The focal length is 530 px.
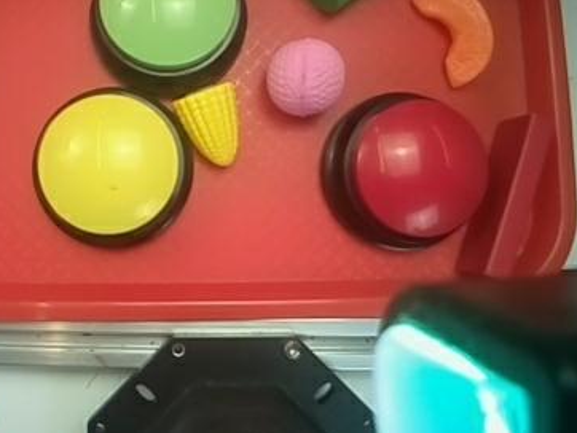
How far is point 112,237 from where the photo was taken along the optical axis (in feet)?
0.846

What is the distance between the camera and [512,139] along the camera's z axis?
1.021ft

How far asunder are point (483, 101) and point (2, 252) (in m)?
0.290

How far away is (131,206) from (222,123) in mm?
64

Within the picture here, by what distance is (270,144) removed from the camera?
0.298 metres

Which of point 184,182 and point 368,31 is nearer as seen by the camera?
point 184,182

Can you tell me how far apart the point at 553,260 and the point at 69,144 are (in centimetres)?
27.3

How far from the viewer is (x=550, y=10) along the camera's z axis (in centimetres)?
32.6

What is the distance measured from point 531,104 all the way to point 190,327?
0.778 ft

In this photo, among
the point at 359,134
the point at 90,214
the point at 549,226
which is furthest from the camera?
the point at 549,226

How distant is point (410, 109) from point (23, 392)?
0.847 ft

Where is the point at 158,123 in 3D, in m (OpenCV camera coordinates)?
(-0.064, -0.046, 0.256)

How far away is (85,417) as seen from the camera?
0.278 meters

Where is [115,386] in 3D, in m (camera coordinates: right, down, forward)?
(-0.093, 0.094, 0.281)

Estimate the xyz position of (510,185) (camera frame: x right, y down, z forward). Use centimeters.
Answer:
(11.9, -1.7, 30.3)

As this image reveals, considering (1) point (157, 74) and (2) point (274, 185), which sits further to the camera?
(2) point (274, 185)

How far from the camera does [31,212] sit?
0.271m

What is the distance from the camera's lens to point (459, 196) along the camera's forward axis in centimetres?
29.0

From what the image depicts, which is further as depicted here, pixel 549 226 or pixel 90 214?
pixel 549 226

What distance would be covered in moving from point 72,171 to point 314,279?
144 millimetres

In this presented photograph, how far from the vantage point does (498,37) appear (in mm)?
328

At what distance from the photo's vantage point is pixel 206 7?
0.843 ft

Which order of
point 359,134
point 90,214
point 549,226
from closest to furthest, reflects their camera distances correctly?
point 90,214, point 359,134, point 549,226
